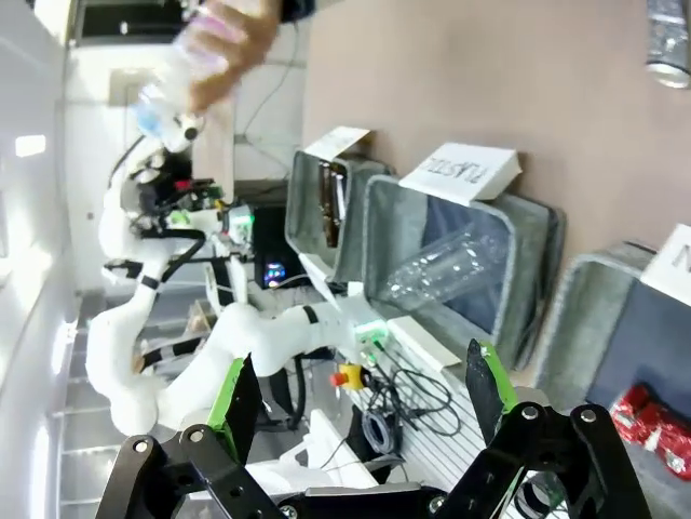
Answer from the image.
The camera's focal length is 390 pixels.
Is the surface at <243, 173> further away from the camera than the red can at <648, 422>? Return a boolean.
True
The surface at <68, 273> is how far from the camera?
Around 13.7 feet.
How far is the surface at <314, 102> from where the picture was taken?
Around 3.0 feet.
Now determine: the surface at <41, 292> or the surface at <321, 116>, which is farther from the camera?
The surface at <41, 292>.
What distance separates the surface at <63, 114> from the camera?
Around 13.1 feet.
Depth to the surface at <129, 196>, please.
Around 2.3 feet.
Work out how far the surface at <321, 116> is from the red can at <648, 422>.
Around 2.9 feet.
